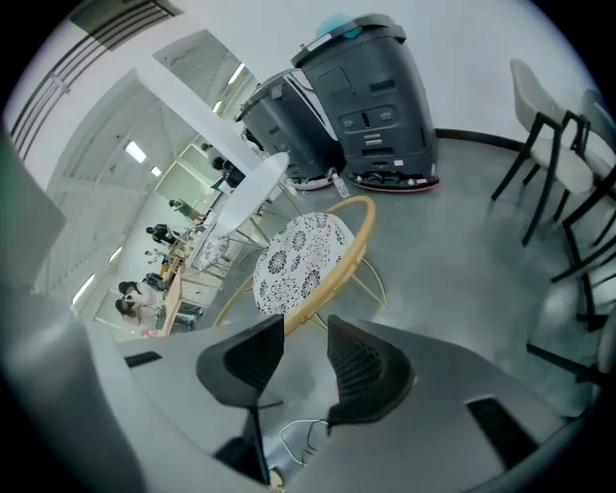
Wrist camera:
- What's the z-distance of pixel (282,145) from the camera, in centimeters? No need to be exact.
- 113 centimeters
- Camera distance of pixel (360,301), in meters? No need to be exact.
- 0.76 meters
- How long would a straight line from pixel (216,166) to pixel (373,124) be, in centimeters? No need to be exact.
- 232 centimeters
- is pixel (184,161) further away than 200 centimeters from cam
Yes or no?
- Yes
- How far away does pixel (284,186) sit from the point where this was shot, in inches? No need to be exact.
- 75 inches
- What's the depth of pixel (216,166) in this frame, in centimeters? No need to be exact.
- 193 centimeters
